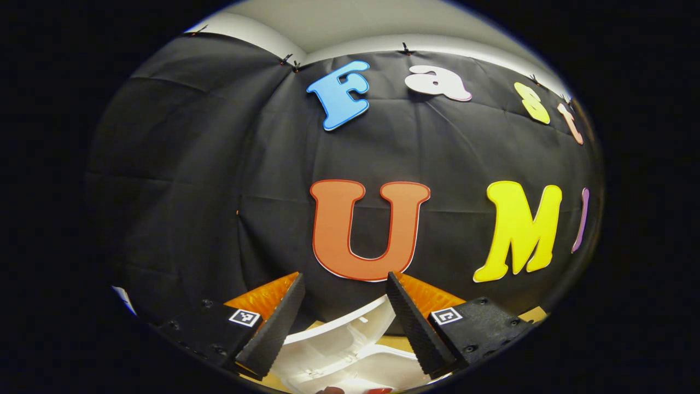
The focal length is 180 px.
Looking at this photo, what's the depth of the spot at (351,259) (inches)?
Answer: 15.4
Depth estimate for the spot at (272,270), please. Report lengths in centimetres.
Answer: 43.3
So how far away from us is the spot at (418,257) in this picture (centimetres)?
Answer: 35.7
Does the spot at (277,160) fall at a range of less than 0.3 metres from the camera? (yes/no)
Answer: No
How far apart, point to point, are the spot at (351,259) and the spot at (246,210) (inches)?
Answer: 13.2
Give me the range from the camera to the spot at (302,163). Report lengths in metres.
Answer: 0.443
